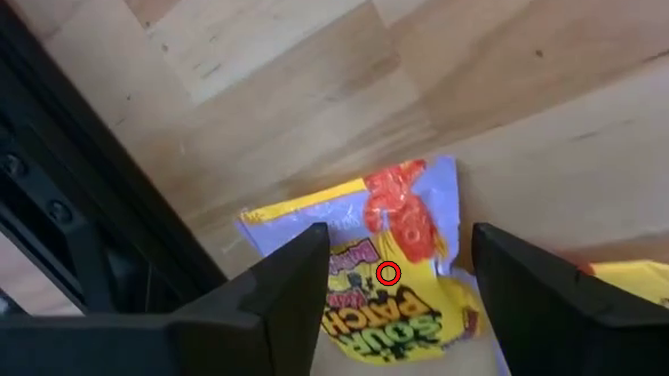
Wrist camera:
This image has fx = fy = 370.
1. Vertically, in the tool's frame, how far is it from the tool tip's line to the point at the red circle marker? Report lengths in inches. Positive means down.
0.3
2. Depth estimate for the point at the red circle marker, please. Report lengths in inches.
4.2
